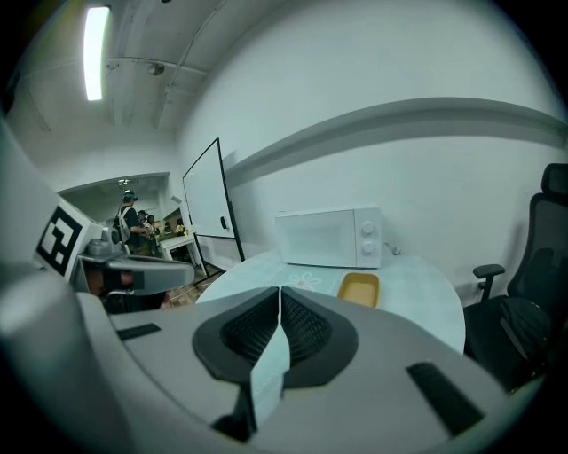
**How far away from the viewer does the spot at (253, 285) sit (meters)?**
about 0.545 meters

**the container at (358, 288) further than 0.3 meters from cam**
yes

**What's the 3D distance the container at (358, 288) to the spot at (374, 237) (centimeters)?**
about 19.4 centimeters

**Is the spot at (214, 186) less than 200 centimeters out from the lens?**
yes

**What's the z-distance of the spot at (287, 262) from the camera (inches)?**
about 27.5 inches

